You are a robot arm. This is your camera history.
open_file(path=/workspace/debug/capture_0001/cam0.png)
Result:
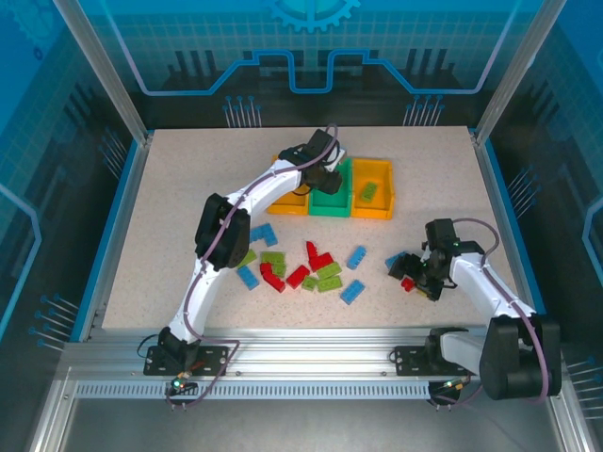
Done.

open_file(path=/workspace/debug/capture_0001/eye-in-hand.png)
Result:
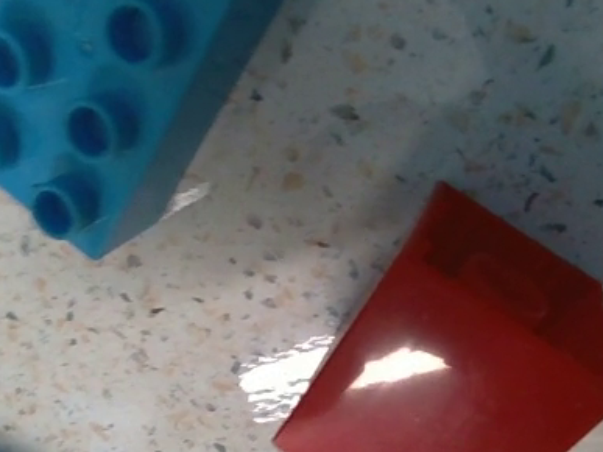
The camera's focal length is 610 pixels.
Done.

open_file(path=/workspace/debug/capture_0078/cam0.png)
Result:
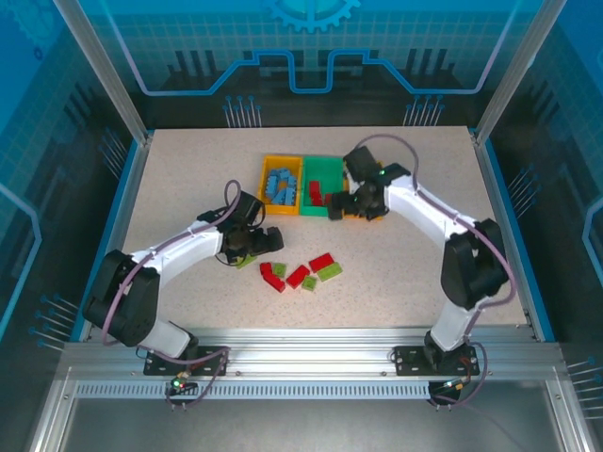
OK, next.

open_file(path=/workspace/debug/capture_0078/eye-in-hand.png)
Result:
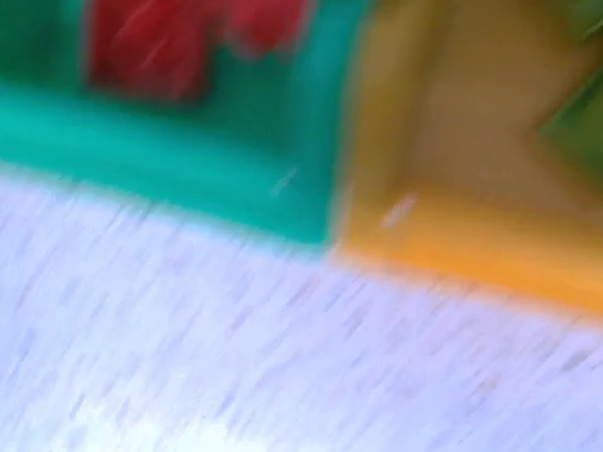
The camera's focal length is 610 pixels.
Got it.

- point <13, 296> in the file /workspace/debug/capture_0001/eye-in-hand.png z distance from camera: 14.3cm
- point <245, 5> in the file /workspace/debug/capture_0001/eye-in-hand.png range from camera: 8.7cm
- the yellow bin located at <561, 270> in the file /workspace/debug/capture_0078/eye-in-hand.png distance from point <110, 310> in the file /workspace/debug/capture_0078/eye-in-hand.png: 14.9cm
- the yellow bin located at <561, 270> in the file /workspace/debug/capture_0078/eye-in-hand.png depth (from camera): 14.7cm
